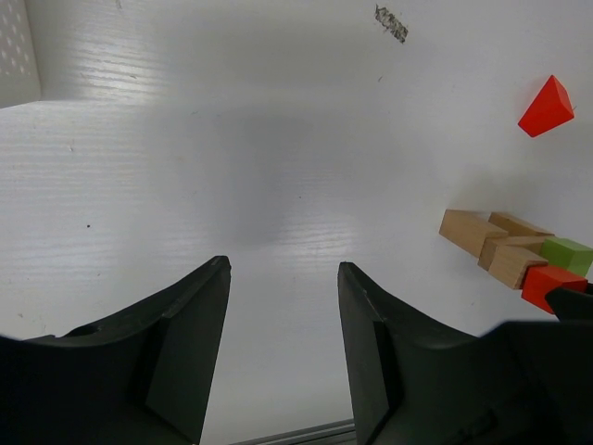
<question>Between the lime green block @ column 565, row 254 and the white perforated box @ column 19, row 78, which sits closer to the robot's fingertips?</question>
<answer>white perforated box</answer>
<question>For the long tan wooden block @ column 464, row 227 and the tan cube @ column 517, row 227, which is closer to the gripper's fingertips?</question>
<answer>long tan wooden block</answer>
